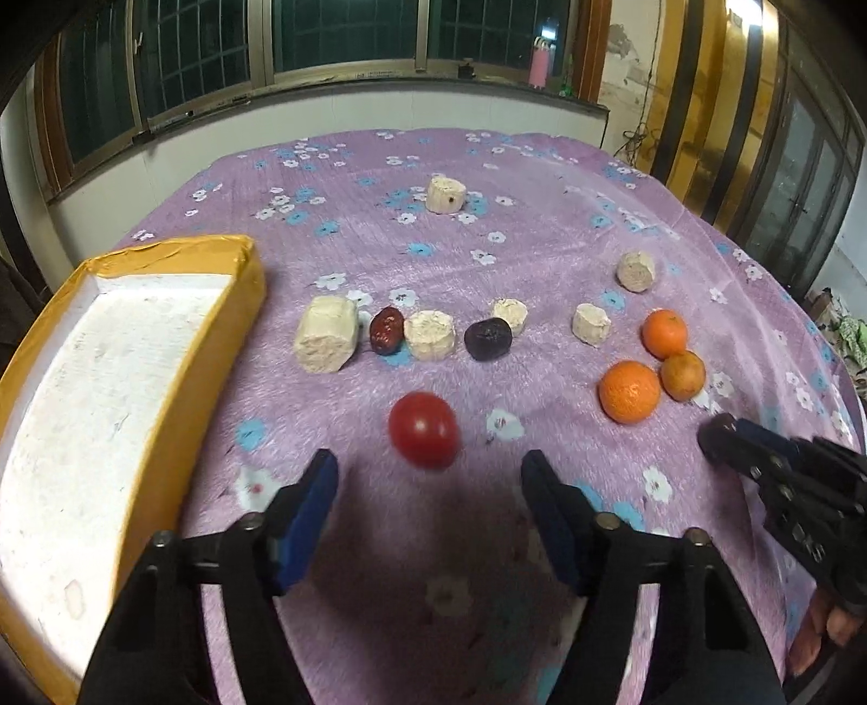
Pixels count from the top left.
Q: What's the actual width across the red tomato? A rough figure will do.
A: 1 in
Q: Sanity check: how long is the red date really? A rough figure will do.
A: 1 in
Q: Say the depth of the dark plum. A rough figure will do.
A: 7 in
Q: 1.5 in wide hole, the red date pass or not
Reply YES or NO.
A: YES
